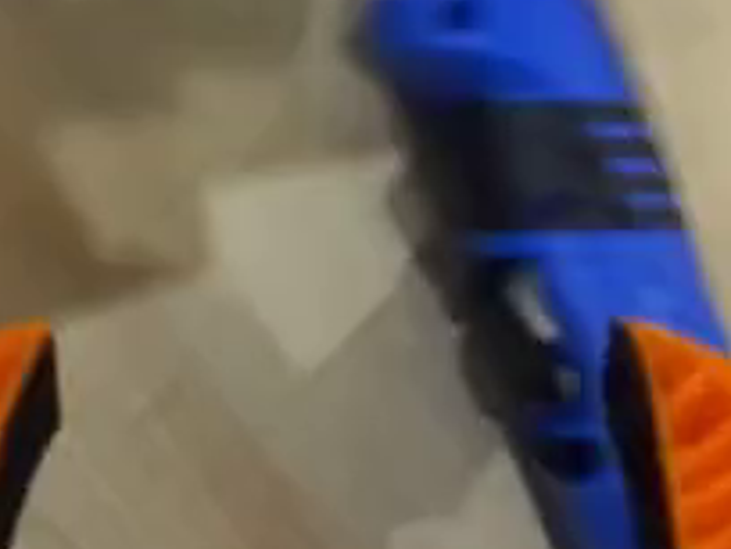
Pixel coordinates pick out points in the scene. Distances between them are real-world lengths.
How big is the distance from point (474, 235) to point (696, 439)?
0.258 ft

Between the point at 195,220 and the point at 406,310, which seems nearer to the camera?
the point at 195,220

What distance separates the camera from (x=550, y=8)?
0.735ft

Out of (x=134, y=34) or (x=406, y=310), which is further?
(x=406, y=310)

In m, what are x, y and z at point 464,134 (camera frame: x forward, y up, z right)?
(0.232, 0.025, 0.017)

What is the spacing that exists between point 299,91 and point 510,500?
109 mm

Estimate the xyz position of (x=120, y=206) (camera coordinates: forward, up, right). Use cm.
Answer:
(23.3, 1.2, -4.4)

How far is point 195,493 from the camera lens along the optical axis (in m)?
0.256

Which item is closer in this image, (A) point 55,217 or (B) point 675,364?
(B) point 675,364

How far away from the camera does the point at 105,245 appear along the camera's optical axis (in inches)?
9.22

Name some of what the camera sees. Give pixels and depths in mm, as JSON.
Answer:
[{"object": "blue screwdriver", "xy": [514, 195], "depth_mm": 234}]

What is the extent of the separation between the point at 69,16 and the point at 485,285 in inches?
3.55

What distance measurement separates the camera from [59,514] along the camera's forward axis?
0.244 m

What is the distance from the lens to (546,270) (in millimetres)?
240

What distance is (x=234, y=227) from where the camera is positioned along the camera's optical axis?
24.5 centimetres

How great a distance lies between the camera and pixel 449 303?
274 millimetres

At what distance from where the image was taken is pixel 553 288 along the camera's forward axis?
0.791ft

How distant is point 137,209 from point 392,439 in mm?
78
